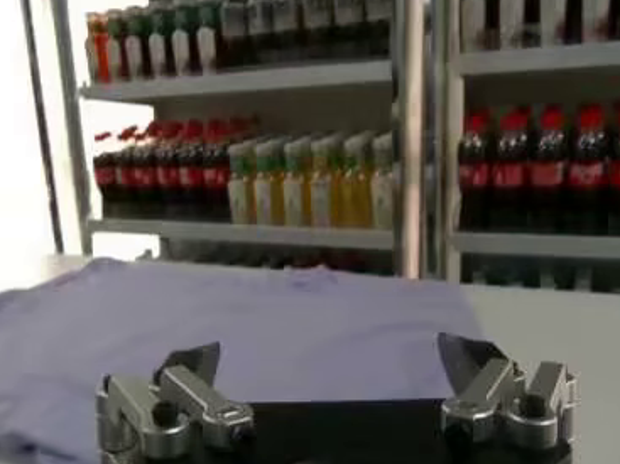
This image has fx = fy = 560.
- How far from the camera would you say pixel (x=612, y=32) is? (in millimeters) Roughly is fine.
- 675mm
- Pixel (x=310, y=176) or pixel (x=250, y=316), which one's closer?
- pixel (x=250, y=316)
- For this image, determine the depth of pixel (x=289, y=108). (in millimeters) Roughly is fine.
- 994mm
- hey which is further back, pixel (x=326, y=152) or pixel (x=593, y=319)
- pixel (x=326, y=152)
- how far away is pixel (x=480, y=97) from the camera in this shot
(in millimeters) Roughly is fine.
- 865mm
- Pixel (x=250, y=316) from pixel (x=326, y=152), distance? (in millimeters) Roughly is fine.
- 401mm
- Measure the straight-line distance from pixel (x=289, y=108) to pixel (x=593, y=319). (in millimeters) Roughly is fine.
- 688mm
